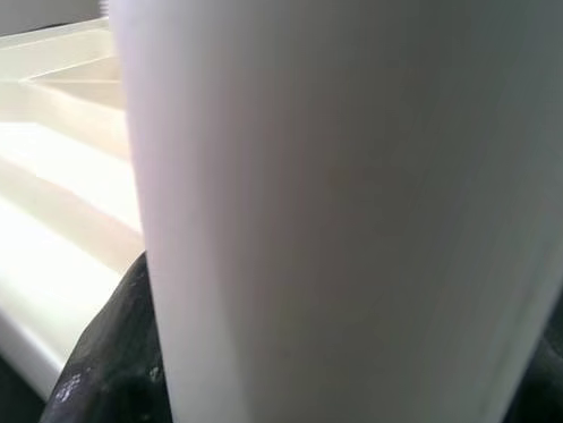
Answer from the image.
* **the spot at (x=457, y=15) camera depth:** 4.7 centimetres
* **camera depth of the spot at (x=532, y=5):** 4.6 centimetres
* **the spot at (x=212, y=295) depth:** 6.1 centimetres
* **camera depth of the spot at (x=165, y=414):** 6.2 centimetres
